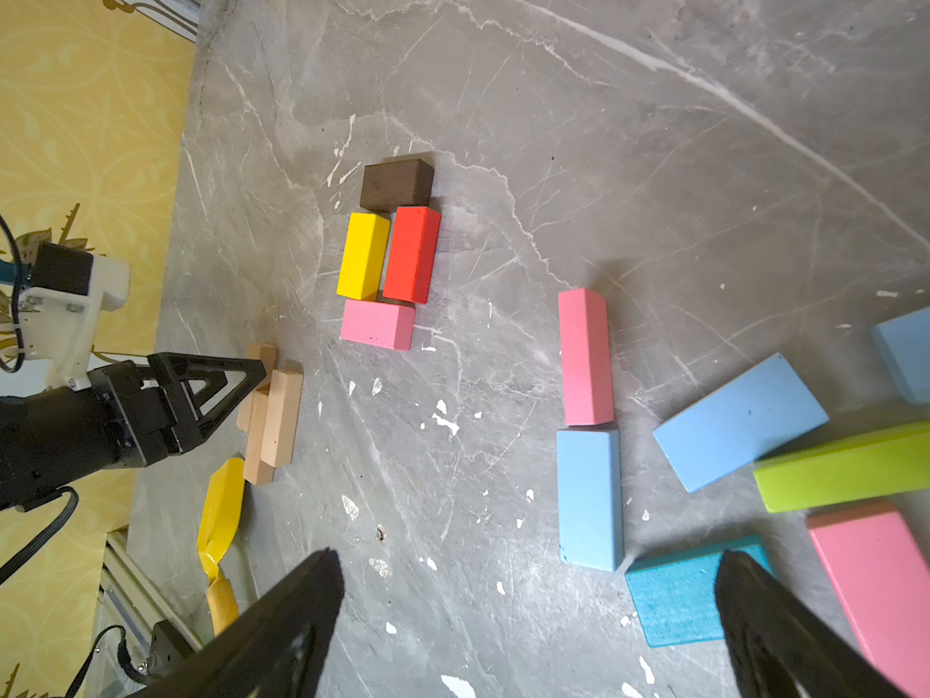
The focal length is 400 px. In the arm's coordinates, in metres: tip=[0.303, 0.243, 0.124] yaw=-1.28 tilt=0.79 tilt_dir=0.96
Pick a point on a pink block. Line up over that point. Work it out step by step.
Pink block: pixel (911, 640)
Going straight down, the gripper lands at: (648, 486)
Offset right in the image ≈ 0.088 m
Offset up in the image ≈ -0.036 m
Image right, in the arm's axes = (cos(yaw), sin(yaw)) = (cos(-1.28), sin(-1.28)) = (0.287, -0.958)
Image up, in the arm's axes = (-sin(yaw), cos(yaw)) = (0.958, 0.287)
Move = offset right × image right + offset up × image up = 0.088 × (0.287, -0.958) + (-0.036) × (0.958, 0.287) = (-0.009, -0.095) m
New position = tip + move = (0.303, 0.243) + (-0.009, -0.095) = (0.294, 0.148) m
Distance to move = √((-0.009)² + (-0.095)²) = 0.095 m
Lined up already (within 0.02 m)? 0.095 ≥ 0.02, so no
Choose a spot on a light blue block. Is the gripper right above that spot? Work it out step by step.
Light blue block: pixel (765, 408)
Going straight down, the gripper lands at: (648, 486)
Offset right in the image ≈ 0.050 m
Offset up in the image ≈ 0.036 m
Image right, in the arm's axes = (cos(yaw), sin(yaw)) = (cos(-1.28), sin(-1.28)) = (0.287, -0.958)
Image up, in the arm's axes = (-sin(yaw), cos(yaw)) = (0.958, 0.287)
Move = offset right × image right + offset up × image up = 0.050 × (0.287, -0.958) + 0.036 × (0.958, 0.287) = (0.049, -0.038) m
New position = tip + move = (0.303, 0.243) + (0.049, -0.038) = (0.352, 0.205) m
Distance to move = √(0.049² + (-0.038)²) = 0.062 m
Lined up (within 0.02 m)? 0.062 ≥ 0.02, so no
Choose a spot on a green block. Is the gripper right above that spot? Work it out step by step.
Green block: pixel (923, 455)
Going straight down, the gripper lands at: (648, 486)
Offset right in the image ≈ 0.092 m
Offset up in the image ≈ 0.022 m
Image right, in the arm's axes = (cos(yaw), sin(yaw)) = (cos(-1.28), sin(-1.28)) = (0.287, -0.958)
Image up, in the arm's axes = (-sin(yaw), cos(yaw)) = (0.958, 0.287)
Move = offset right × image right + offset up × image up = 0.092 × (0.287, -0.958) + 0.022 × (0.958, 0.287) = (0.047, -0.082) m
New position = tip + move = (0.303, 0.243) + (0.047, -0.082) = (0.350, 0.161) m
Distance to move = √(0.047² + (-0.082)²) = 0.095 m
Lined up (within 0.02 m)? 0.095 ≥ 0.02, so no
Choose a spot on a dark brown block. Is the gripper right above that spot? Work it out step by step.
Dark brown block: pixel (395, 182)
Going straight down, the gripper lands at: (648, 486)
Offset right in the image ≈ -0.165 m
Offset up in the image ≈ 0.180 m
Image right, in the arm's axes = (cos(yaw), sin(yaw)) = (cos(-1.28), sin(-1.28)) = (0.287, -0.958)
Image up, in the arm's axes = (-sin(yaw), cos(yaw)) = (0.958, 0.287)
Move = offset right × image right + offset up × image up = -0.165 × (0.287, -0.958) + 0.180 × (0.958, 0.287) = (0.125, 0.210) m
New position = tip + move = (0.303, 0.243) + (0.125, 0.210) = (0.428, 0.453) m
Distance to move = √(0.125² + 0.210²) = 0.244 m
Lined up (within 0.02 m)? 0.244 ≥ 0.02, so no
